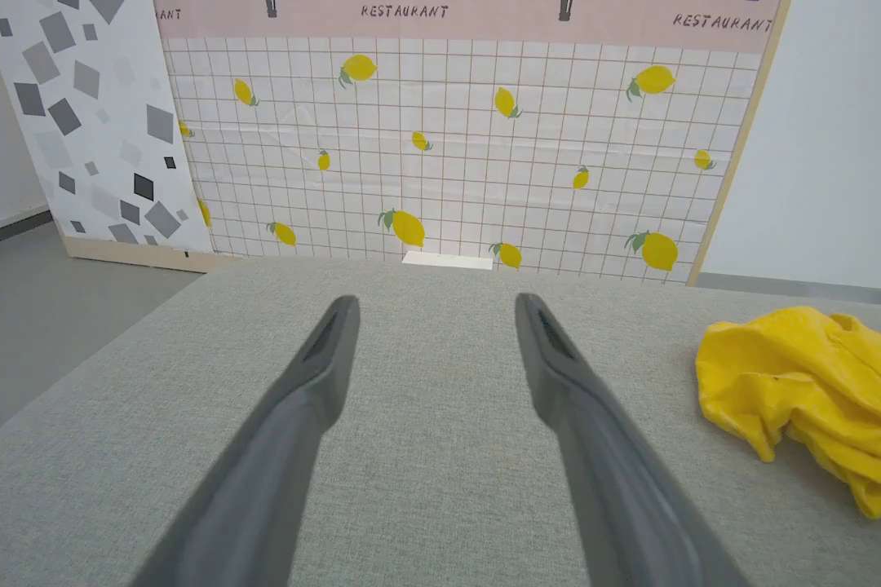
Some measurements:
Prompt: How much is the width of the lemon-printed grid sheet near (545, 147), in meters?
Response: Approximately 0.453 meters

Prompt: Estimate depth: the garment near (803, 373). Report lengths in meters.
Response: Approximately 0.230 meters

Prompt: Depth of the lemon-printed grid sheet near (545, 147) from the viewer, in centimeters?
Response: Approximately 83.3 centimeters

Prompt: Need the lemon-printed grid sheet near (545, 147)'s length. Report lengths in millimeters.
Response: Approximately 1203 millimeters

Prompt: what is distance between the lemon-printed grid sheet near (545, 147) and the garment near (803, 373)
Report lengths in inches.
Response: Approximately 27.2 inches

